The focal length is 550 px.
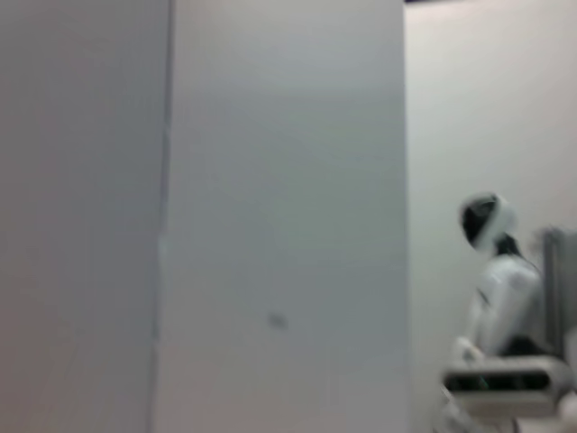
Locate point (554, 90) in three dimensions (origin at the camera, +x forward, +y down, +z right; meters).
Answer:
(2.676, -0.619, 1.313)

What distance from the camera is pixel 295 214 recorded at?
87.7cm

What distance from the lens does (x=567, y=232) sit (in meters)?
1.891

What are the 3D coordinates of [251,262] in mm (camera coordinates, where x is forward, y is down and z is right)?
(878, 69, -50)

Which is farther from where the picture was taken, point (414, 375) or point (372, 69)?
point (414, 375)

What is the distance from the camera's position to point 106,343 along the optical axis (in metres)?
0.745

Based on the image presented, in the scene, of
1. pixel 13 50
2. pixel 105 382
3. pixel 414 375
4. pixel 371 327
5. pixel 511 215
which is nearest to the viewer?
pixel 13 50

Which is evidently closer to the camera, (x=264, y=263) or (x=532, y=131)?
(x=264, y=263)

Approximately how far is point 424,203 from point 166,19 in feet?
6.415

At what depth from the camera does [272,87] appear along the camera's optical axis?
91.5cm

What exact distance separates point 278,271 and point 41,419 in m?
0.391

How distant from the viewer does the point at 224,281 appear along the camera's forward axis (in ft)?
2.889

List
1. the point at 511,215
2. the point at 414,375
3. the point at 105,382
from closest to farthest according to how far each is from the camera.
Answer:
the point at 105,382 < the point at 511,215 < the point at 414,375

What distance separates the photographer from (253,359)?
858 mm

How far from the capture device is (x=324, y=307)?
33.51 inches

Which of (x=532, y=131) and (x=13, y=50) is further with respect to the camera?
(x=532, y=131)

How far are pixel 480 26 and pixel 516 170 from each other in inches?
30.31

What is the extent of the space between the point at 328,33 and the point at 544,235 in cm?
136.9

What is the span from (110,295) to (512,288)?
4.724 feet

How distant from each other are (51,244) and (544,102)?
2.619m

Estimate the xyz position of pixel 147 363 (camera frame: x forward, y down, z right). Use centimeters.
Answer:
(86.0, 22.5, -21.0)

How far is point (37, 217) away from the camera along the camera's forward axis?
0.607 m

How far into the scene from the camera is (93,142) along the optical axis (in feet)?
2.347
